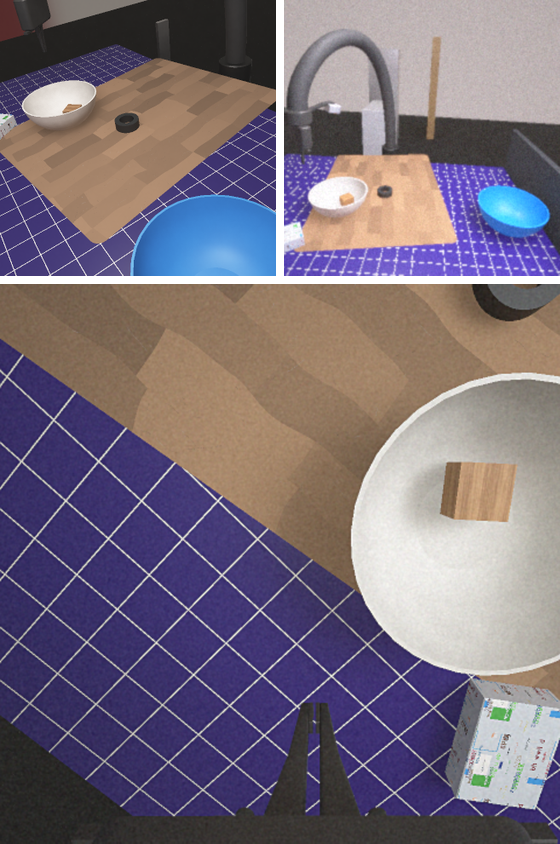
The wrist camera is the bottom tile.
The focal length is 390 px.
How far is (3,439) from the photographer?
0.966 ft

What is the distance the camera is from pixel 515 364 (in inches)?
9.70

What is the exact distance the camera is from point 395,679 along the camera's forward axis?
0.308 meters

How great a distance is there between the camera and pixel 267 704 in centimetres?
32.4

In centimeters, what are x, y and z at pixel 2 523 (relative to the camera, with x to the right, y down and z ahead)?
(-20.4, -3.0, 31.0)

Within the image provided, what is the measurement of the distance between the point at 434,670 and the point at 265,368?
255 mm

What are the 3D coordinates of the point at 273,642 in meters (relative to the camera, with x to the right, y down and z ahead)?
(-0.004, 0.062, 0.311)

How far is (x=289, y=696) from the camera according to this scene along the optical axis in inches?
12.63

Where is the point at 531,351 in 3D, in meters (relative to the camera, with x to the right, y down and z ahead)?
(0.164, -0.138, 0.244)

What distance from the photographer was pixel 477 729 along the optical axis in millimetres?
279

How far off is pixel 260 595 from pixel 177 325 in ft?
0.625

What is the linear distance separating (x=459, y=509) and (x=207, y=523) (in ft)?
0.569

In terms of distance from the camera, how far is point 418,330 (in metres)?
0.248

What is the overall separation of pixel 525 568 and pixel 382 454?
5.71 inches

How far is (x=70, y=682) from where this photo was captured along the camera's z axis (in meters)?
0.337

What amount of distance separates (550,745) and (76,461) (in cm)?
40.1

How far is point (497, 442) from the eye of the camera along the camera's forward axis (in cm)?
24.6

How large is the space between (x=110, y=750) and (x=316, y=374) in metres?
0.342
